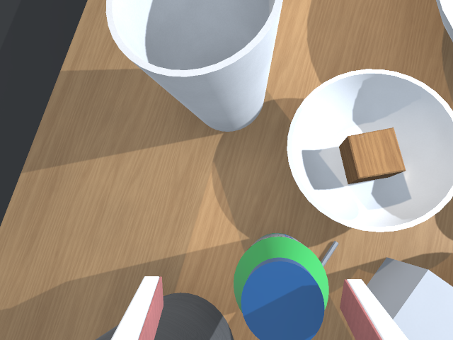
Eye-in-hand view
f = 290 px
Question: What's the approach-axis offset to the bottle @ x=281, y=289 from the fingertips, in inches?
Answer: Something like 0.2 inches.

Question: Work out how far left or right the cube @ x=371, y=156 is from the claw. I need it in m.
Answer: Maybe 0.081 meters right.

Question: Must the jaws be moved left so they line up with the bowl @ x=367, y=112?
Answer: no

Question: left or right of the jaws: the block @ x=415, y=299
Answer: Should be right.

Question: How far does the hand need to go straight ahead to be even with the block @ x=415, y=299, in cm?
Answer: 3.5 centimeters forward.

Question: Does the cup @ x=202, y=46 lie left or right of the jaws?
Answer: left

